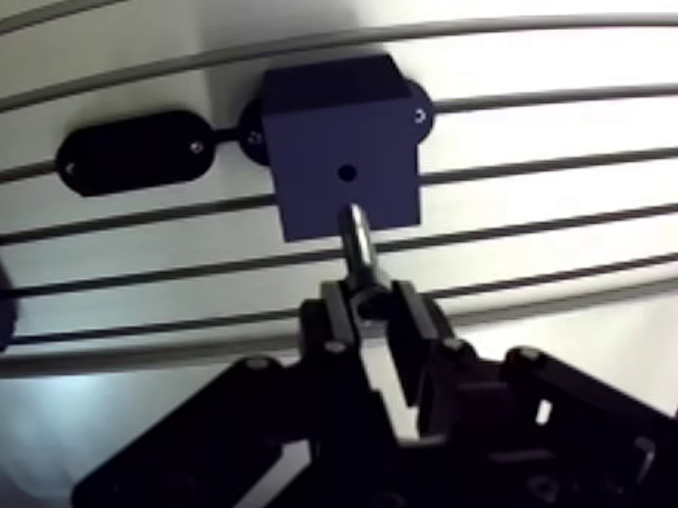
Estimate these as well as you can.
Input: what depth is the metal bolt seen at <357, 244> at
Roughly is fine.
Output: around 0.19 meters
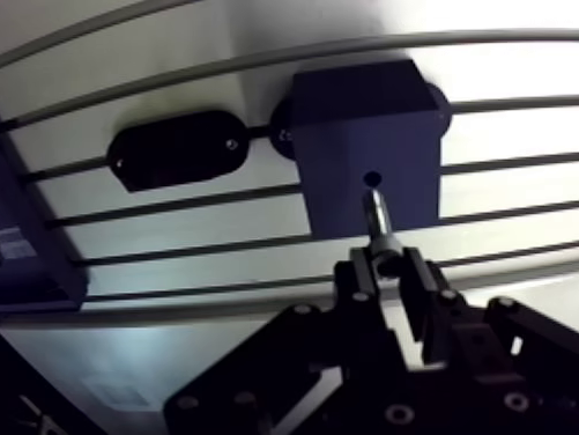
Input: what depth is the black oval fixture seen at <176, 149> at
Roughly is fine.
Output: around 0.29 meters
